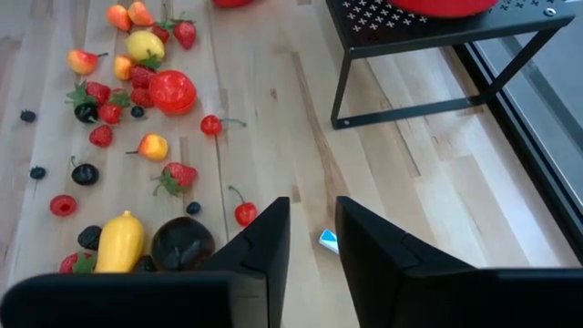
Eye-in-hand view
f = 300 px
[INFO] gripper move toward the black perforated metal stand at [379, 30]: Right by 6.8 cm, up by 7.4 cm and forward by 18.7 cm
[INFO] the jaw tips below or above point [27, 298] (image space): Above
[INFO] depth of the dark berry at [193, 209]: 31.9 cm
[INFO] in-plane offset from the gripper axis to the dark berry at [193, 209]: Left by 11.4 cm and down by 10.2 cm
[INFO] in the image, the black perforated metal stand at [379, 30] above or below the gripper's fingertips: Above
